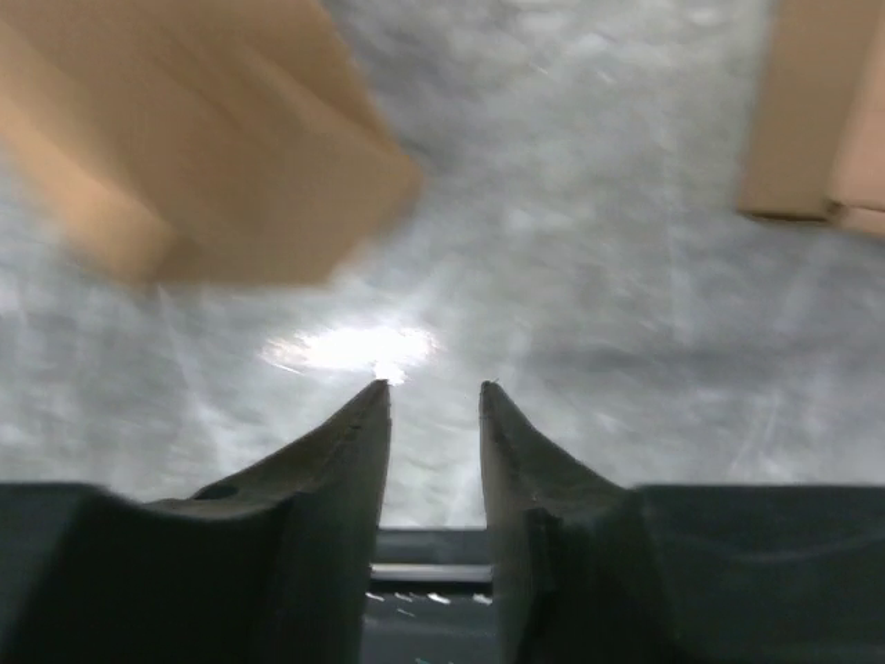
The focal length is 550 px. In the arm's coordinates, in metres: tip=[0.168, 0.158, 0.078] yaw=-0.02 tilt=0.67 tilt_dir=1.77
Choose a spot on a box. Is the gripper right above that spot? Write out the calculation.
Box: at (822, 58)
Where the gripper would land: (471, 336)
Gap right in the image ≈ 0.101 m
Gap up in the image ≈ 0.090 m
Image right, in the arm's axes = (cos(yaw), sin(yaw)) = (cos(-0.02), sin(-0.02)) = (1.000, -0.020)
Image up, in the arm's axes = (-sin(yaw), cos(yaw)) = (0.020, 1.000)
Move = gap right × image right + gap up × image up = 0.101 × (1.000, -0.020) + 0.090 × (0.020, 1.000) = (0.103, 0.088) m
Goal = tip + move = (0.168, 0.158) + (0.103, 0.088) = (0.271, 0.246) m
Distance to move = √(0.103² + 0.088²) = 0.135 m
Lined up (within 0.02 m)? 0.135 ≥ 0.02, so no
